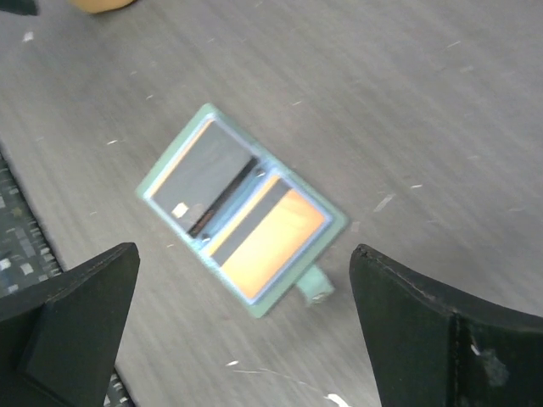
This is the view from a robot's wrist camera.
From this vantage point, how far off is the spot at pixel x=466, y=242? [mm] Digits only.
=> 253
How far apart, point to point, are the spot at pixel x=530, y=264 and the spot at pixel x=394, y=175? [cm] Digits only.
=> 10.1
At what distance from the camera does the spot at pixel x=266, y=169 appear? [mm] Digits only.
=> 290
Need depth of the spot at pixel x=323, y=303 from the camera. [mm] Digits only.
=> 274
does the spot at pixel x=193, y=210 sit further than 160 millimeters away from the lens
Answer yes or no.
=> Yes
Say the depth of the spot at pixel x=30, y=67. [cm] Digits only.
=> 39.9
